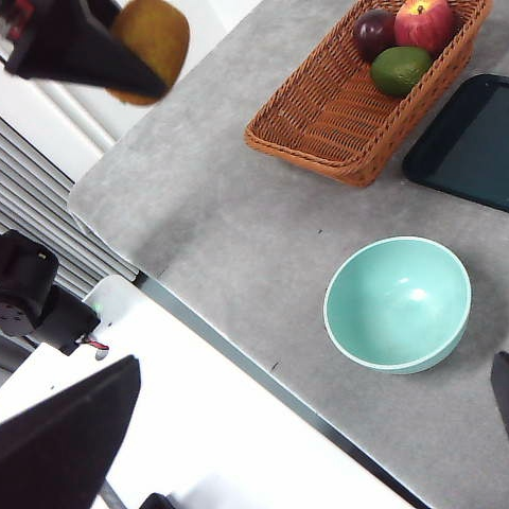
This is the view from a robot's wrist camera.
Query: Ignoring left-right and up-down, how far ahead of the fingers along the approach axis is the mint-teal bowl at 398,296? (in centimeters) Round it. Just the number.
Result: 29
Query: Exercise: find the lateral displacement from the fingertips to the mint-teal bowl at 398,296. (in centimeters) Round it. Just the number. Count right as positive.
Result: +8
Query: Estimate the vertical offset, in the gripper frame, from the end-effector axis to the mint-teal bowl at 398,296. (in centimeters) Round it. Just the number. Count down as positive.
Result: +12
